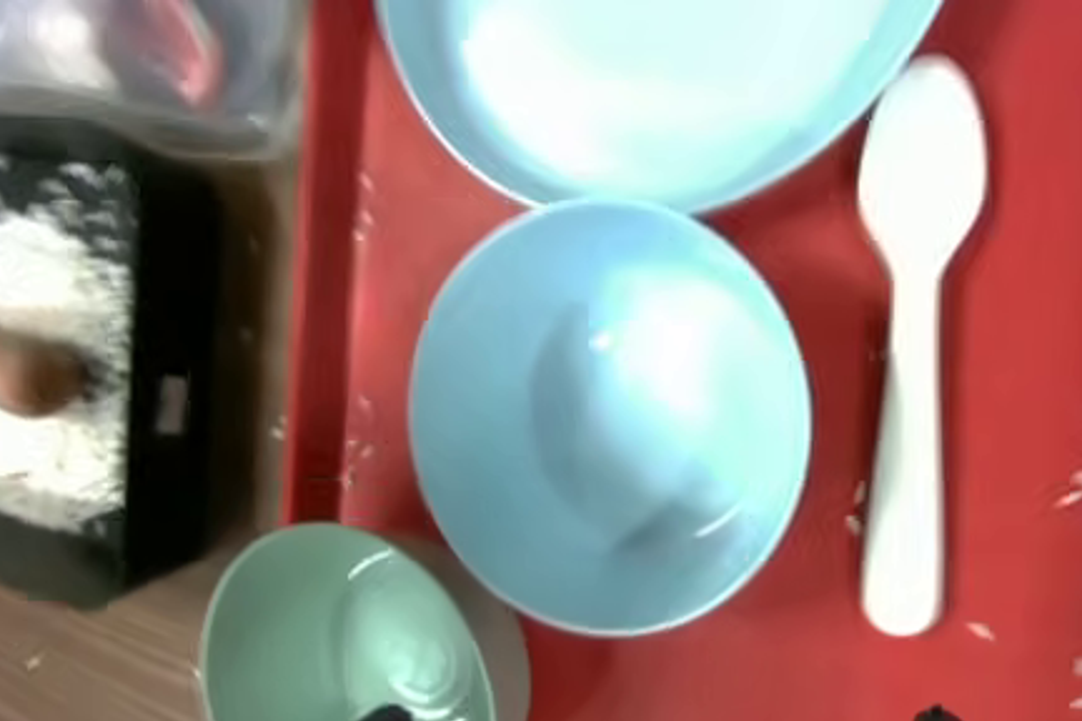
- the blue bowl at (609, 411)_width (mm): 117
- depth to the blue bowl at (609, 411) (mm): 268
